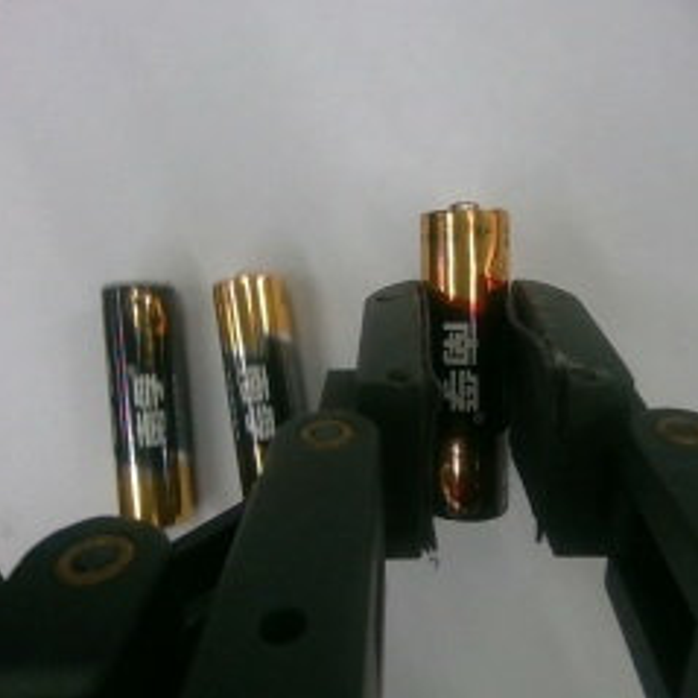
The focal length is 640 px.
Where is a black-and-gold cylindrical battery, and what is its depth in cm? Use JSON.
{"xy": [465, 232], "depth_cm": 9.1}
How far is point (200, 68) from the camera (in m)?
0.133
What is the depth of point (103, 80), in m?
0.136
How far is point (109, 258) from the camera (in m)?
0.137
